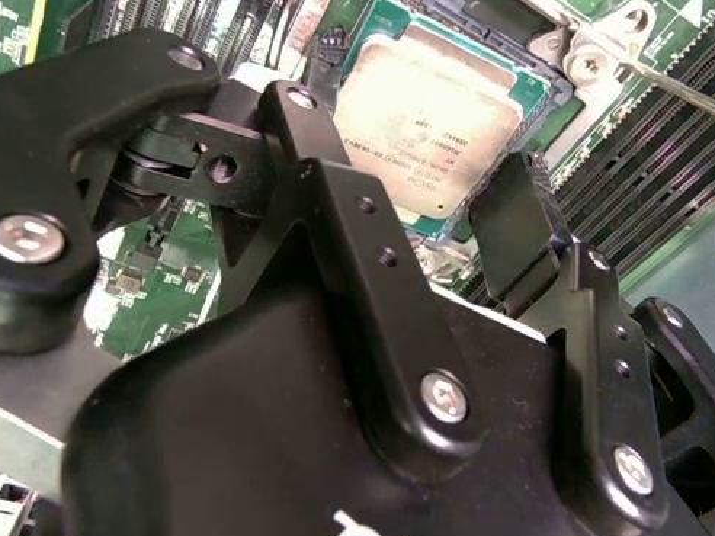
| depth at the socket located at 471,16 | 12.3 cm. |
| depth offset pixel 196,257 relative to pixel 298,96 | 6.1 cm. |
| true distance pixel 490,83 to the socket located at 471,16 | 1.6 cm. |
